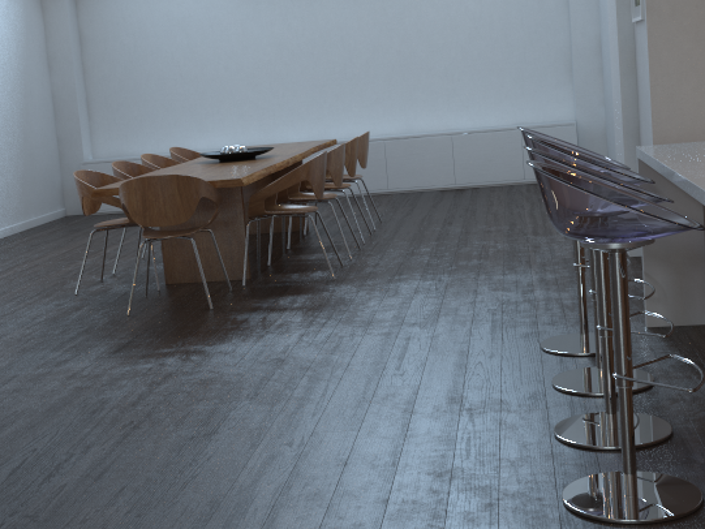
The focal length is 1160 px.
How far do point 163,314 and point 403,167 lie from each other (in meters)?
6.19

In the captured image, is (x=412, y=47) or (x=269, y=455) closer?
(x=269, y=455)

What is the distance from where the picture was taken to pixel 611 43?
7737 mm

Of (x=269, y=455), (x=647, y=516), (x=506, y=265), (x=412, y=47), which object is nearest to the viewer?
(x=647, y=516)

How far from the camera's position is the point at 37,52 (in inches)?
506

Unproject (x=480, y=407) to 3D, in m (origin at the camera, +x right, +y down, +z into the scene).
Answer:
(0.49, 0.55, 4.50)

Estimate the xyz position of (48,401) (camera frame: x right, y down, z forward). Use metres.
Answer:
(-1.34, 0.61, 5.08)

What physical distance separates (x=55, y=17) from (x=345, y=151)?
5605mm

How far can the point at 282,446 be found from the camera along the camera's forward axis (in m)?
4.21

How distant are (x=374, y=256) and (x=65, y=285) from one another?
225 centimetres

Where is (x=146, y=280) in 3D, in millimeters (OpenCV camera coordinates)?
(-1345, 106, 7501)

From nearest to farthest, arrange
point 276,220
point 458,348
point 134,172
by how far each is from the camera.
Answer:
point 458,348 → point 134,172 → point 276,220

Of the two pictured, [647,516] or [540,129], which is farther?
[540,129]

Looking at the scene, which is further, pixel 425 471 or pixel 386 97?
pixel 386 97

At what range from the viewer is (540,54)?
12.7 metres

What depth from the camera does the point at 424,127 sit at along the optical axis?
13.0 meters

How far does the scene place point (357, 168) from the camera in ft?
41.8

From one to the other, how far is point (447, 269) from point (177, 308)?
5.94 ft

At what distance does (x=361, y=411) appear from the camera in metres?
4.57

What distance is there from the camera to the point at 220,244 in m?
7.87

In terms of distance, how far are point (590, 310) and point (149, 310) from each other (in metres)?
2.67

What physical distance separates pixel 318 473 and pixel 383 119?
9493 millimetres

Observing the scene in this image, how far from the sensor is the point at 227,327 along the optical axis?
6.36m
